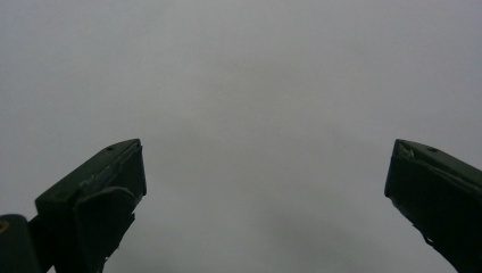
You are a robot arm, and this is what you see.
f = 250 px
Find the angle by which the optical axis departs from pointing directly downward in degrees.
25°
